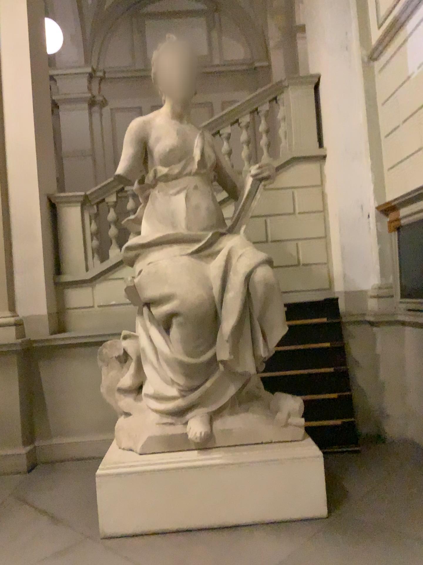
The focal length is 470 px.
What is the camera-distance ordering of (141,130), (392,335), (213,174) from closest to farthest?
1. (141,130)
2. (213,174)
3. (392,335)

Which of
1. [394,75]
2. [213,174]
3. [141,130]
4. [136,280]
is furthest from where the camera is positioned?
[394,75]

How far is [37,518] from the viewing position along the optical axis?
3578 mm

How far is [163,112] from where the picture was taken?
3830 mm

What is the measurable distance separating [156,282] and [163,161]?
1022 millimetres

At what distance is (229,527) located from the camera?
10.6 ft

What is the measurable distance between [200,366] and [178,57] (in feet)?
7.81

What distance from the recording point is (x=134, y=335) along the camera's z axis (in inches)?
147

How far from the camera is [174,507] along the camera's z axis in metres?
3.26

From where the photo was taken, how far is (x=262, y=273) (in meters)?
3.21

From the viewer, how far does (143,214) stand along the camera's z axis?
12.1 ft

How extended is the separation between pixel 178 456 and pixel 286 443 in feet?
2.58

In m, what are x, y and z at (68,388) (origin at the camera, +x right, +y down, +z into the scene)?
(-1.50, 1.18, 4.94)

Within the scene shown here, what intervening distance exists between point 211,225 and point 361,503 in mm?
2354

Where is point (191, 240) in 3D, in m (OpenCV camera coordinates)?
(-0.14, -0.27, 3.52)

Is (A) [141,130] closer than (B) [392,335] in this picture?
Yes

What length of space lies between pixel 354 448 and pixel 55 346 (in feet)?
10.4

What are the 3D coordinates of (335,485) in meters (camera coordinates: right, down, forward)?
(1.00, 1.68, 3.78)

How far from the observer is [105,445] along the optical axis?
4844 mm

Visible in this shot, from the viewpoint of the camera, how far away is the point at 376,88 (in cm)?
470

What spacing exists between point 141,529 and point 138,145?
281 cm

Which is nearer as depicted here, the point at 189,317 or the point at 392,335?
the point at 189,317

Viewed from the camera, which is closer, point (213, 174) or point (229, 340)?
point (229, 340)
